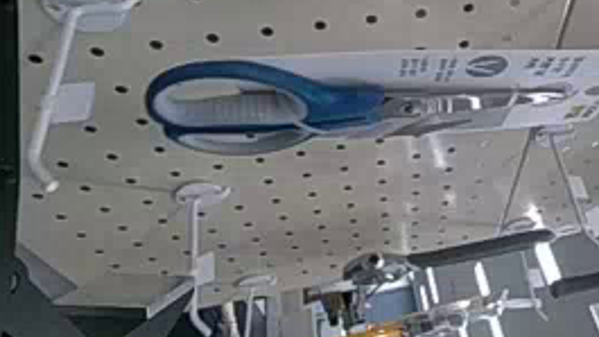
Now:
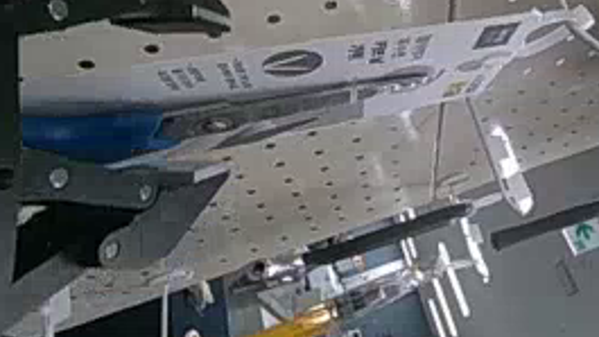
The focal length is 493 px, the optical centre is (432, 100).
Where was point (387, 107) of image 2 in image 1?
[520, 121]
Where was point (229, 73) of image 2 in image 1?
[443, 67]
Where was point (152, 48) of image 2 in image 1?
hidden
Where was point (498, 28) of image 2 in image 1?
out of view
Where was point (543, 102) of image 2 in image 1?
out of view
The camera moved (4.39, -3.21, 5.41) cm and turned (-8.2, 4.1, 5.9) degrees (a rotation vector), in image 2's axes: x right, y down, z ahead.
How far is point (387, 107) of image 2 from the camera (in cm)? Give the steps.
In image 1: (520, 121)
Lens distortion: small
Without the rotation = (520, 121) rotated by (8.2, -4.1, -5.9) degrees = (482, 43)
Shift in x = 482 − 387 = 95 px
Pixels from centre = 482 − 432 = 50 px
Depth = (focal length × move right − pixels from centre × move ahead) ÷ shift = (493 × 4.39 − 50 × 5.41) ÷ 95 = (2164.27 − 270.5) ÷ 95 = 1893.77 ÷ 95 = 19.9 cm
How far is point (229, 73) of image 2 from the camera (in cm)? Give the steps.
In image 1: (443, 67)
Lens distortion: small
Without the rotation = (443, 67) rotated by (8.2, -4.1, -5.9) degrees = (400, -4)
Shift in x = 400 − 229 = 171 px
Pixels from centre = 400 − 432 = -32 px
Depth = (focal length × move right − pixels from centre × move ahead) ÷ shift = (493 × 4.39 − (-32) × 5.41) ÷ 171 = (2164.27 − (-173.12)) ÷ 171 = 2337.39 ÷ 171 = 13.7 cm
